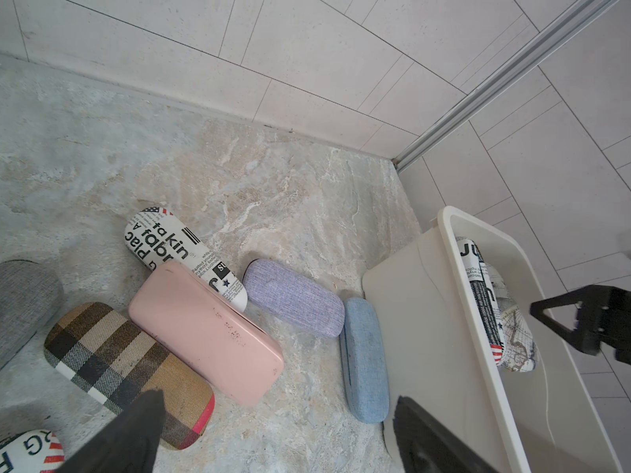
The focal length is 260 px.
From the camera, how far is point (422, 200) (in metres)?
0.753

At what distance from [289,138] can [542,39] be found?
49.7 cm

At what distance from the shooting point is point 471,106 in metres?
0.654

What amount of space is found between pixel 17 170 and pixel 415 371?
509 millimetres

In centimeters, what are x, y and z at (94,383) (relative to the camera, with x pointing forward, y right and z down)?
(19.4, -18.6, 11.5)

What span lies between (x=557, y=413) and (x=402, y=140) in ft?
1.845

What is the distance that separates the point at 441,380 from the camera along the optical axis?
0.329 meters

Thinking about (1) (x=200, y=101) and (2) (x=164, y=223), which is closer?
(2) (x=164, y=223)

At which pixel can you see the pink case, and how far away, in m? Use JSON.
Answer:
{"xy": [204, 332], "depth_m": 0.248}

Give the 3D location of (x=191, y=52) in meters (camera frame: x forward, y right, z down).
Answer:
(0.378, -0.184, -0.253)

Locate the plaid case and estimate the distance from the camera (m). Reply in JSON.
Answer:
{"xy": [126, 368], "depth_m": 0.207}

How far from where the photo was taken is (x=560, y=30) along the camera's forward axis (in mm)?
551

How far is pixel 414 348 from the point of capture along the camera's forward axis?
0.367 meters

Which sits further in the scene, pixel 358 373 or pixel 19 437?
pixel 358 373

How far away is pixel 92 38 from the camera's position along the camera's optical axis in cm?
32.1

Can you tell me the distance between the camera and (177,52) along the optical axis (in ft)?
1.217

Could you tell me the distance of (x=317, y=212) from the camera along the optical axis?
48.6cm

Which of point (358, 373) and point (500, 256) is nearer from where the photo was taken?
point (358, 373)

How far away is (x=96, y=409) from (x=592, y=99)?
829 millimetres
